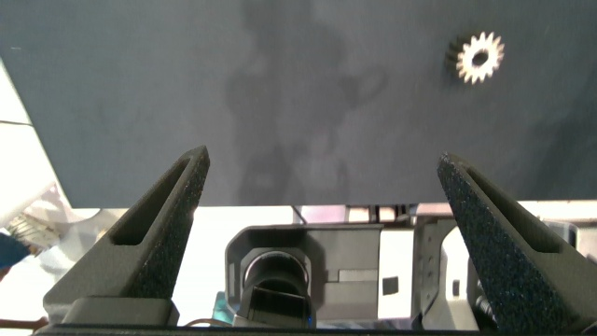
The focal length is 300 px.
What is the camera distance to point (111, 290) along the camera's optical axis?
6.4 cm

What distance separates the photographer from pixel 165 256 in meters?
0.082

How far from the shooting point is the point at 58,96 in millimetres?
301

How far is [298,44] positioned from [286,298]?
0.257 m

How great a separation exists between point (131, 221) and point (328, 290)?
1.406 ft

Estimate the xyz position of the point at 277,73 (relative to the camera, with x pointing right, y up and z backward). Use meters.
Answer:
(-0.020, 0.092, -0.297)

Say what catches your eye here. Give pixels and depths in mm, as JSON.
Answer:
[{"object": "smaller gear", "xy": [478, 57], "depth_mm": 282}]

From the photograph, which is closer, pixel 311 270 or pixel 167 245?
pixel 167 245

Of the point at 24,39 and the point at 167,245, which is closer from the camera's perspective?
the point at 167,245

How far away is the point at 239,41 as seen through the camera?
280mm

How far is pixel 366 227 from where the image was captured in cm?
46.0

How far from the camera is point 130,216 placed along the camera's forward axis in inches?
3.30

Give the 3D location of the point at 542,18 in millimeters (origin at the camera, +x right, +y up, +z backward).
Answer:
(226, 138, -278)

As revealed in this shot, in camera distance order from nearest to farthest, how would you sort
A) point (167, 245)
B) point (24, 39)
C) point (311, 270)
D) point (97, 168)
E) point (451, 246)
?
point (167, 245) → point (24, 39) → point (97, 168) → point (311, 270) → point (451, 246)

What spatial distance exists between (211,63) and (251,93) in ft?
0.155

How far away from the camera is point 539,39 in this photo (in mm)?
287

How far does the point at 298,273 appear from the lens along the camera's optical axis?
1.369 feet

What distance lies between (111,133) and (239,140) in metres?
0.136
